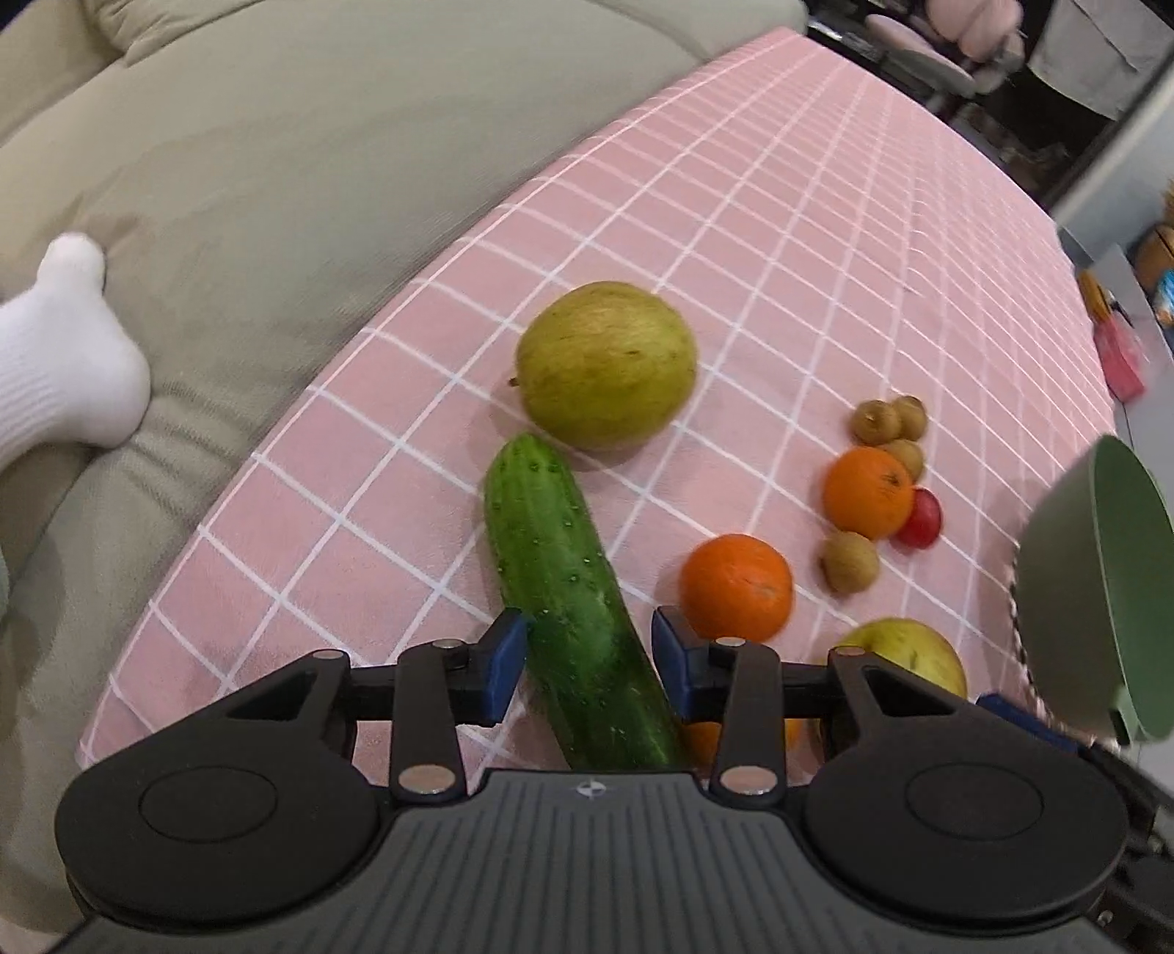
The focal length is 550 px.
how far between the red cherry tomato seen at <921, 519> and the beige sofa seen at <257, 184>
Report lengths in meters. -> 0.422
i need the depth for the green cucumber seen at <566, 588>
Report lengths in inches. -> 6.7
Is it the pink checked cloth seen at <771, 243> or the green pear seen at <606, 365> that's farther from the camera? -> pink checked cloth
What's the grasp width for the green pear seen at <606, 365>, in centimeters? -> 6.3
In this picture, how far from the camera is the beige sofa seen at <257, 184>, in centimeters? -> 25.1
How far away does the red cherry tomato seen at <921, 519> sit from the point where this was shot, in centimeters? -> 23.7
